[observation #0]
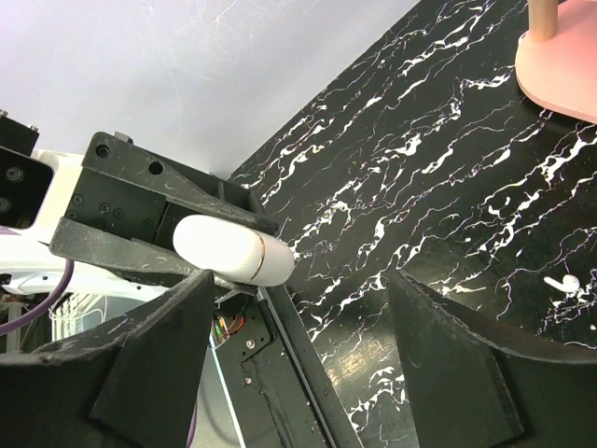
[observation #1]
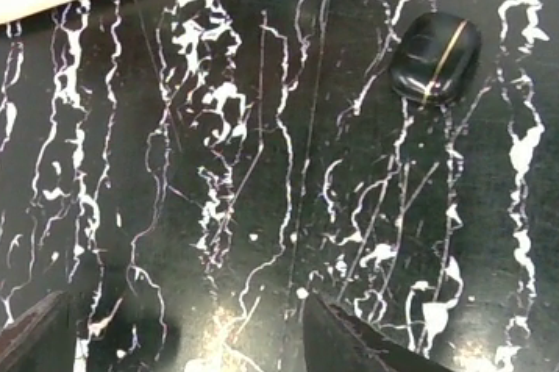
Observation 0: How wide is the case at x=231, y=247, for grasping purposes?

~0.9 inches

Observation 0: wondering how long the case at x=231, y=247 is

~2.2 inches

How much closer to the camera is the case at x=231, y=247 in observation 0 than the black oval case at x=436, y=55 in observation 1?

8.3 inches

